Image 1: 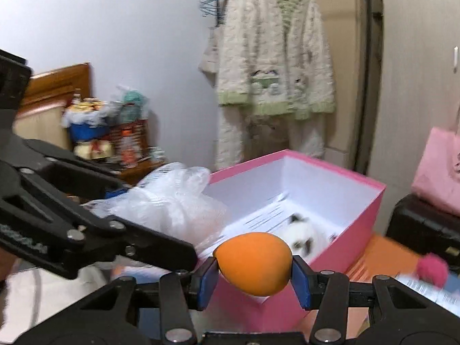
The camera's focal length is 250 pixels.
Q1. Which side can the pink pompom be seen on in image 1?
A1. right

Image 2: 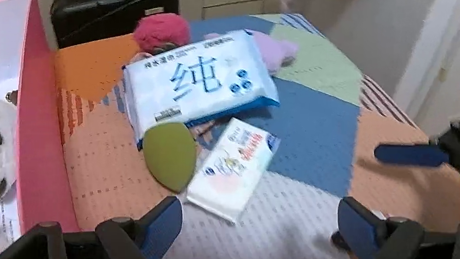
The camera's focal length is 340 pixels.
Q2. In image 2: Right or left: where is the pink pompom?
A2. left

